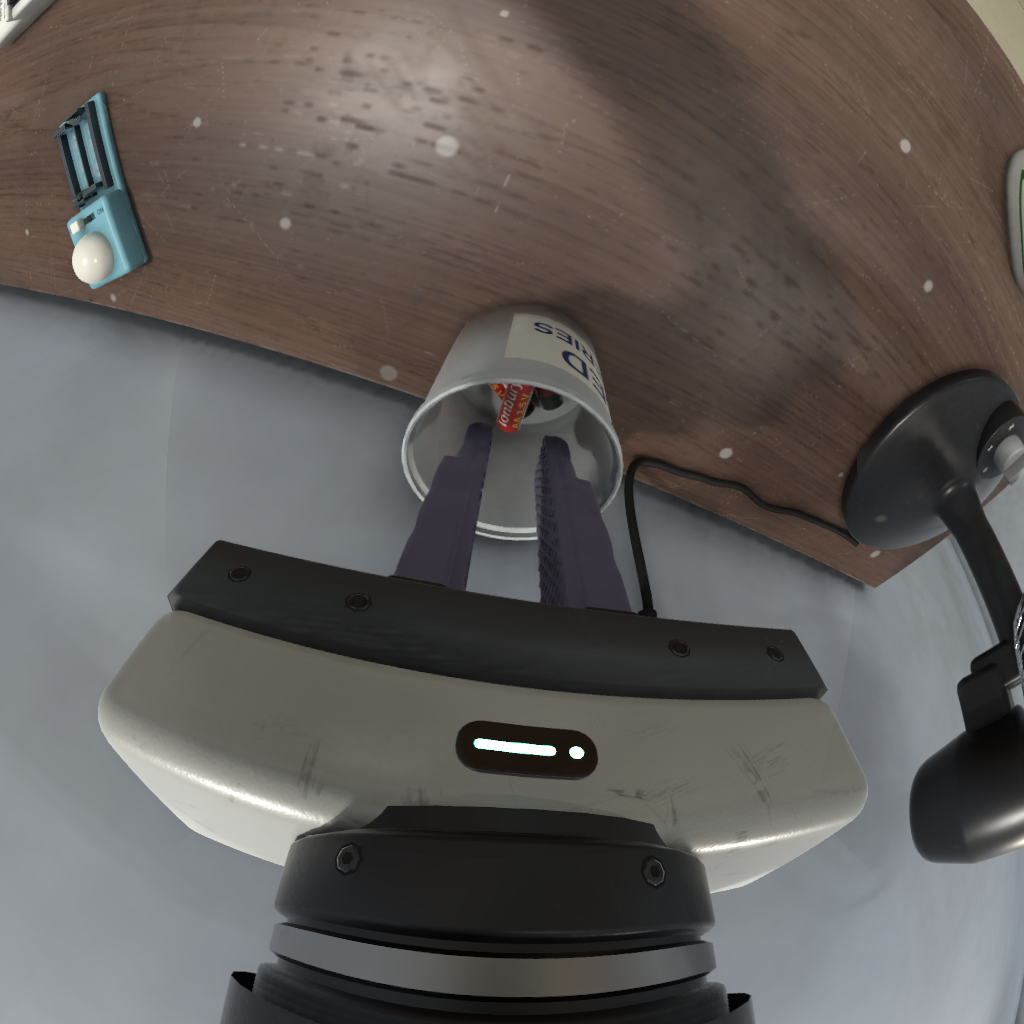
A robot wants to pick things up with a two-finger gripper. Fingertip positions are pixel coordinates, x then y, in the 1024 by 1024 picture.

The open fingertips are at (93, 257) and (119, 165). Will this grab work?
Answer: Yes

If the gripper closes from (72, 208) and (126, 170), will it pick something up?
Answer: Yes

